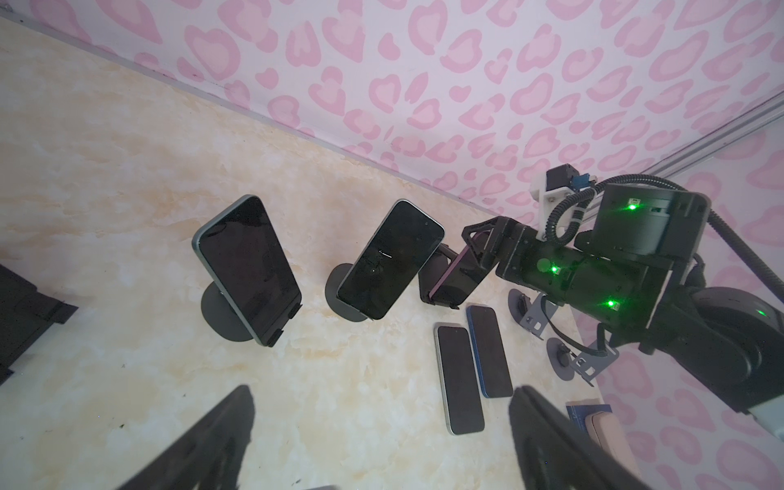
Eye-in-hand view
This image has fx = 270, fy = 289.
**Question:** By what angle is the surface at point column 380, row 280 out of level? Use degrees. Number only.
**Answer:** 58

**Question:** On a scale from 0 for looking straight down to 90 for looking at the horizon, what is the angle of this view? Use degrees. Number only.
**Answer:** 43

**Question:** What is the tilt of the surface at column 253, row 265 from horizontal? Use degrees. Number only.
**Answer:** 50

